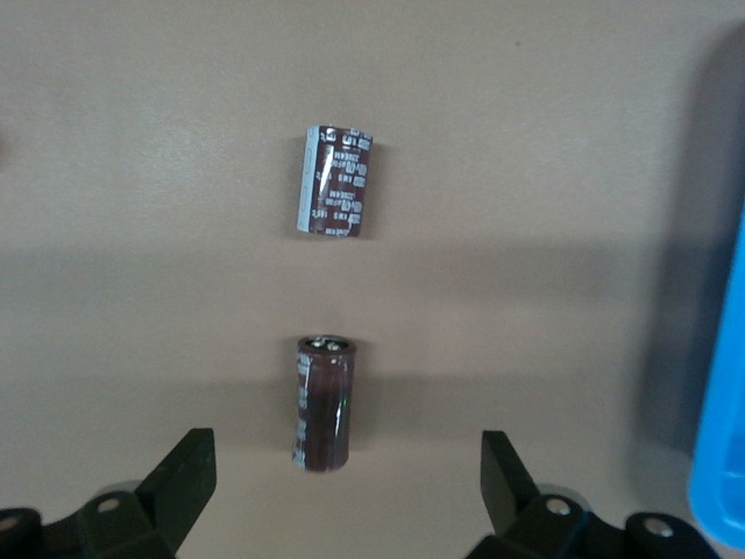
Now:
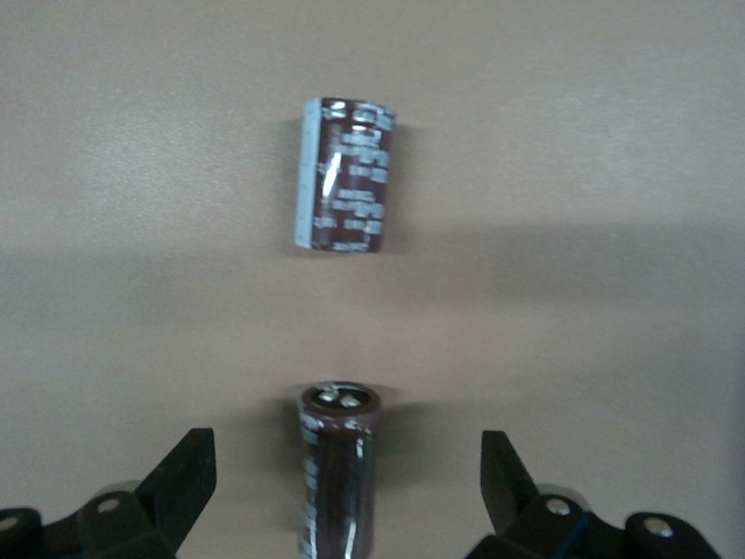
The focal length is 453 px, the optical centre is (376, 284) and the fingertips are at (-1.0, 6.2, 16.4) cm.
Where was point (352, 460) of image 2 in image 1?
[334, 387]
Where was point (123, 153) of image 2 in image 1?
[171, 156]
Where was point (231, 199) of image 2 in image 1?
[249, 194]
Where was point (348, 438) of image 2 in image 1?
[331, 372]
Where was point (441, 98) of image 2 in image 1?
[408, 125]
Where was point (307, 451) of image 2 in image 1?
[300, 380]
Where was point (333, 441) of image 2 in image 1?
[320, 374]
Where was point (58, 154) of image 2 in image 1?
[121, 155]
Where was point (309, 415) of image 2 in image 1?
[302, 354]
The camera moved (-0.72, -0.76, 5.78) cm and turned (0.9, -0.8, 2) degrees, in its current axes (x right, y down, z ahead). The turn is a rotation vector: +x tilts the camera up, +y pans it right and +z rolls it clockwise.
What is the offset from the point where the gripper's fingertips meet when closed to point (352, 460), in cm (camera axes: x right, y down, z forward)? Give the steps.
In image 1: (334, 387)
Lens distortion: small
With the camera's turn undone = (334, 387) rotated by (-0.9, 0.8, -2) degrees = (344, 396)
Shift in y = 396 - 460 = -64 px
Pixels from centre = 396 - 284 = 112 px
Depth = (focal length * move down - pixels from centre * move ahead) / shift = (453 * (-0.76) - 112 * 5.78) / (-64) = (-344.28 - 647.36) / (-64) = -991.64 / (-64) = 15.5 cm
Right of the camera = (x - centre x) * depth / focal length = (352 - 376) * 15.5 / 453 = -0.8 cm
Down from the camera = (y - centre y) * depth / focal length = (460 - 284) * 15.5 / 453 = 6.0 cm
Offset = (right, down, depth) - fingertips = (-0.8, 6.0, 15.5) - (-1.0, 6.2, 16.4) = (0.2, -0.2, -0.9) cm
Between the fingers? yes
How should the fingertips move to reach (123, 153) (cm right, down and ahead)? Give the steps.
In image 1: (171, 156)
Lens distortion: small
With the camera's turn undone = (171, 156) rotated by (-0.9, 0.8, -2) degrees = (175, 171)
Shift in x = 175 - 123 = 52 px
Pixels from centre = 175 - 376 = -201 px
Depth = (focal length * move right - pixels from centre * move ahead) / shift = (453 * (-0.72) - (-201) * 5.78) / 52 = (-326.16 - (-1161.78)) / 52 = 835.62 / 52 = 16.1 cm
Right of the camera = (x - centre x) * depth / focal length = (123 - 376) * 16.1 / 453 = -9.0 cm
Down from the camera = (y - centre y) * depth / focal length = (153 - 284) * 16.1 / 453 = -4.7 cm
Offset = (right, down, depth) - fingertips = (-9.0, -4.7, 16.1) - (-1.0, 6.2, 16.4) = (-8.0, -10.9, -0.3) cm
Between the fingers? no
